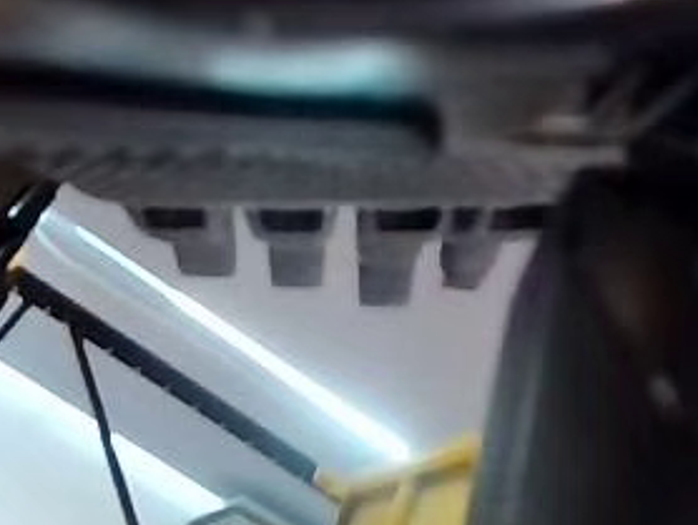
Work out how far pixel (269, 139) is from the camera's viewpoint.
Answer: 0.062 m
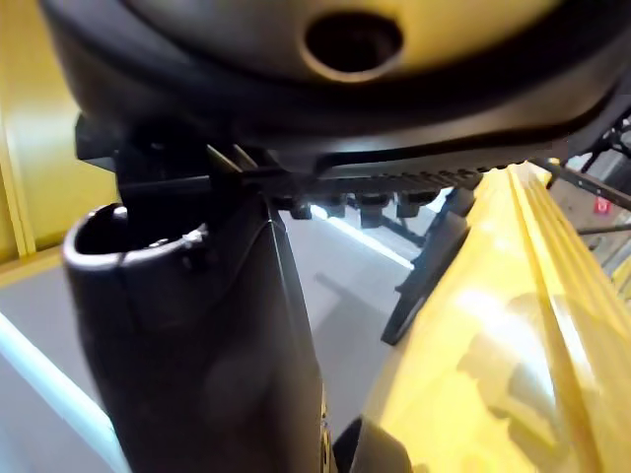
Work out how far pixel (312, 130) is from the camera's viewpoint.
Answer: 0.055 m
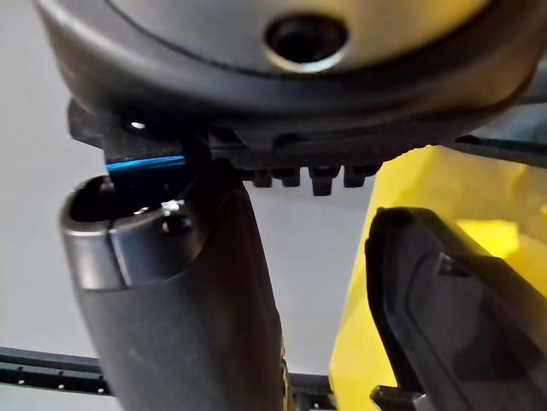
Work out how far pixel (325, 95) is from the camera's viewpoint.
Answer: 0.053 m
